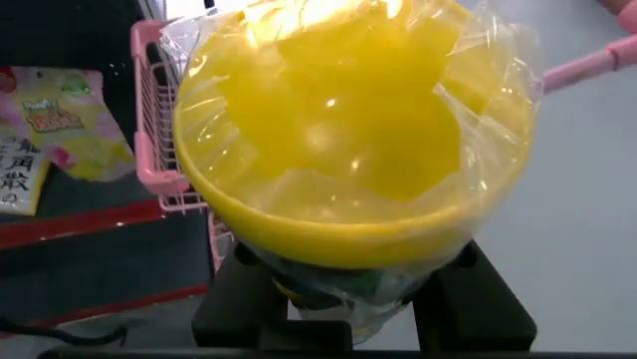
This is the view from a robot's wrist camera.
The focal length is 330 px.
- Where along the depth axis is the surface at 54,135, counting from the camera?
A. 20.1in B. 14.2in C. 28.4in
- A. 20.1in
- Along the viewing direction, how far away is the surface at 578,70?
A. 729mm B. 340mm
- B. 340mm
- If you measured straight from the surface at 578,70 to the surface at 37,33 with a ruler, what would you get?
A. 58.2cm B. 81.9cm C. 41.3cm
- B. 81.9cm
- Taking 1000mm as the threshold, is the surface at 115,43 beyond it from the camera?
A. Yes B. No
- B. No
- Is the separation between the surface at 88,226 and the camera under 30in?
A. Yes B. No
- A. Yes
